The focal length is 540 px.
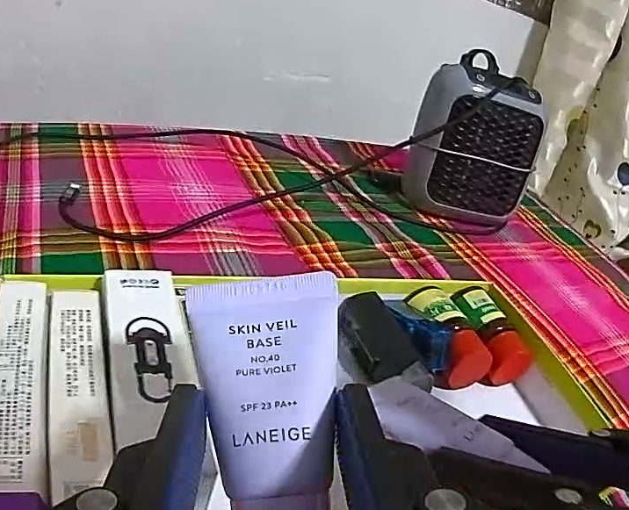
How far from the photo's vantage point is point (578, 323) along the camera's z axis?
0.384 m

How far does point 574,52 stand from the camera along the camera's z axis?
31.16 inches

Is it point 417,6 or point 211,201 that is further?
point 417,6

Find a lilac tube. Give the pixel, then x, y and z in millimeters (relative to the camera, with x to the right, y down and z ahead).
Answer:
(272, 406), at (-9, 35, 119)

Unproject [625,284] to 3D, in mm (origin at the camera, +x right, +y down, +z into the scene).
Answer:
(310, 29, 472)

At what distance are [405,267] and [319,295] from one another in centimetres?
25.6

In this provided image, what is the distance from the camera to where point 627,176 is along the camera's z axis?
2.743 ft

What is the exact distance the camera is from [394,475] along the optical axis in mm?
90

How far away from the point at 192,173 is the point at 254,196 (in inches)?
2.18

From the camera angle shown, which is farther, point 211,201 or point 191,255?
point 211,201

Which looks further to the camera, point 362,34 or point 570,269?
point 362,34

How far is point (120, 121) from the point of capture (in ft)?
2.061

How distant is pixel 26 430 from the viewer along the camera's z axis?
0.152 m

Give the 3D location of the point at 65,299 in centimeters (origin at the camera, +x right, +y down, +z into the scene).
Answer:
(-10.5, 1.9, 21.0)

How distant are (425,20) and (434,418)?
2.402 feet

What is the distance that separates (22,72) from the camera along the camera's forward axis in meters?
0.535

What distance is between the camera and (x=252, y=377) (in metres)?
0.121

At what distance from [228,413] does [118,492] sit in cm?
3.9
